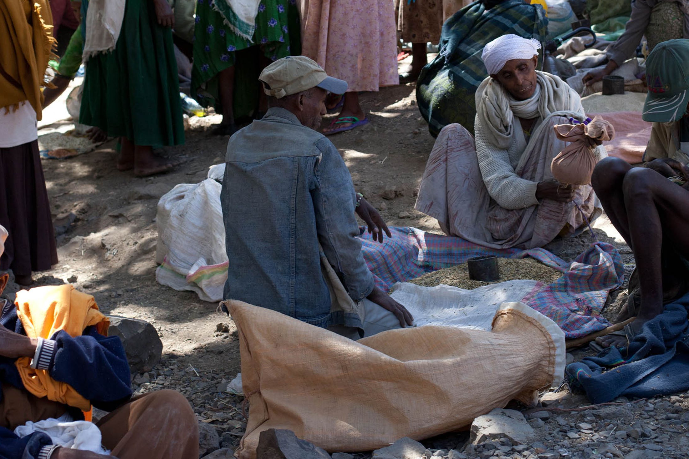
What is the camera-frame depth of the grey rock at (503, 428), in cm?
330.5
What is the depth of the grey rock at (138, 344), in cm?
427.7
